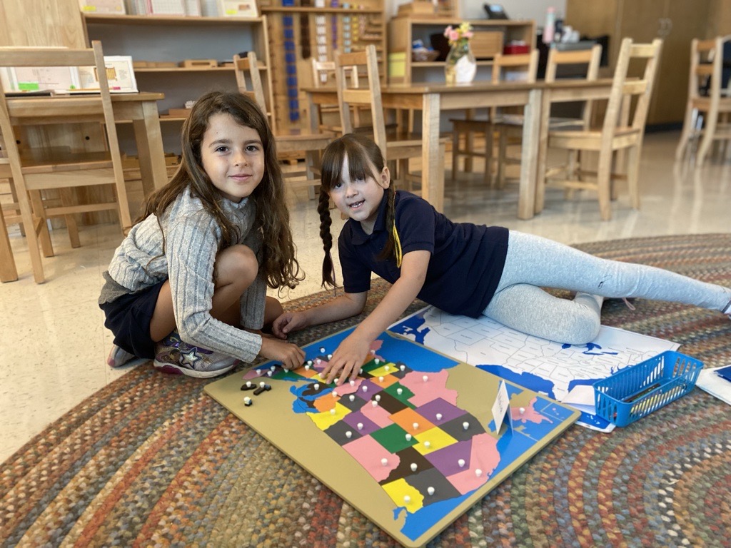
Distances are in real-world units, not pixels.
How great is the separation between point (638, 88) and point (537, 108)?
1.72ft

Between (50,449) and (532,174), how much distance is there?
2.32 metres

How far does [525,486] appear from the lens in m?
0.88

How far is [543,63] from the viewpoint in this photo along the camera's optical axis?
519 centimetres

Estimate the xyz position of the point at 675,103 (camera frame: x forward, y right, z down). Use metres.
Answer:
(6.26, 3.58, -1.97)

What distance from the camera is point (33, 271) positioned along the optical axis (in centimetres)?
197

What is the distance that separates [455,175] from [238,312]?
8.52 ft

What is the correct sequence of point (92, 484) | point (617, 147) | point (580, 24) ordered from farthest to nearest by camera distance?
1. point (580, 24)
2. point (617, 147)
3. point (92, 484)

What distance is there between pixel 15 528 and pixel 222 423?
364 millimetres

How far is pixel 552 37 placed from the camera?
5.04 metres

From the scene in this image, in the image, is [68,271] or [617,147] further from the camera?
[617,147]

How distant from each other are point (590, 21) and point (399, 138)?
412 centimetres

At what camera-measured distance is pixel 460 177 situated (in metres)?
3.82

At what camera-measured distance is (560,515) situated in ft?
2.71

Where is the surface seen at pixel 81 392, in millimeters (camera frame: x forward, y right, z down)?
(1250, -654, 272)

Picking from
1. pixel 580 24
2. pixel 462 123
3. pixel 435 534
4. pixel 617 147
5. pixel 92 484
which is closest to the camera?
pixel 435 534

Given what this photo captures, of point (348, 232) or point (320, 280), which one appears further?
point (320, 280)

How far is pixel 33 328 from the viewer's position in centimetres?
161

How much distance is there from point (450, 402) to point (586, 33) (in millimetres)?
5870

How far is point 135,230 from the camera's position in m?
1.23

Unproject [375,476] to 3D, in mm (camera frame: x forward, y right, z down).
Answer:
(877, 17, 328)

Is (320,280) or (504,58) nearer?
(320,280)

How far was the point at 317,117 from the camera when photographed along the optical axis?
334 cm
